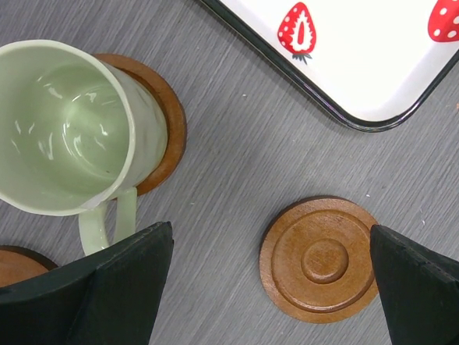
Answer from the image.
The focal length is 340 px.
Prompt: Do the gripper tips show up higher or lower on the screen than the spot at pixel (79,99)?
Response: lower

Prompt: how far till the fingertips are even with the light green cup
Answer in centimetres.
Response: 11.2 centimetres

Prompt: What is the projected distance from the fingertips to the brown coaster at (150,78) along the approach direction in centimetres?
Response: 14.2 centimetres

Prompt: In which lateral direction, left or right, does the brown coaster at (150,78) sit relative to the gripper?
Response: left

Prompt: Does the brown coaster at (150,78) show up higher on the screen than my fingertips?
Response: yes

